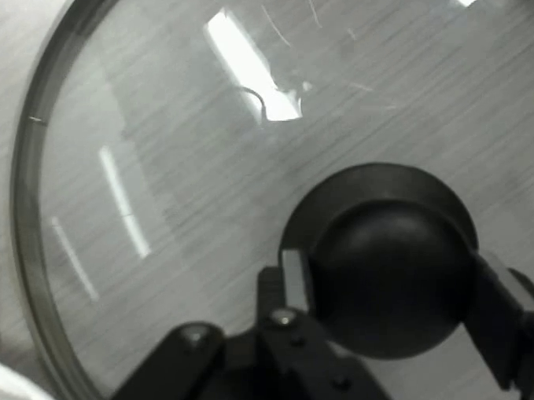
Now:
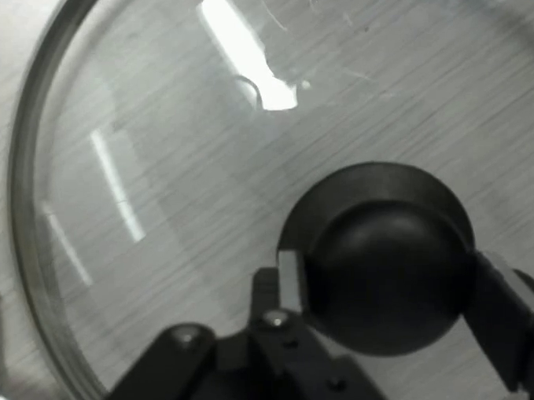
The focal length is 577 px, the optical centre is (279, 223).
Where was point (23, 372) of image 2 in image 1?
[16, 339]
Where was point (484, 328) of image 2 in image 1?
on the gripper
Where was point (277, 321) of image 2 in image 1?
on the gripper
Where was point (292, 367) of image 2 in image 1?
on the gripper
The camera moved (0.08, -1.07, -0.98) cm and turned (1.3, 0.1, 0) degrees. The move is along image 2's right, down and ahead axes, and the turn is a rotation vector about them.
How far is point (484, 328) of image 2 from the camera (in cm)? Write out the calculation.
In image 1: it moves with the camera, so can't triangulate
Depth by eye ≈ 15.6 cm
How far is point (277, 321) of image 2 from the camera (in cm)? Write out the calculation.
In image 1: it moves with the camera, so can't triangulate
Depth by eye ≈ 12.4 cm
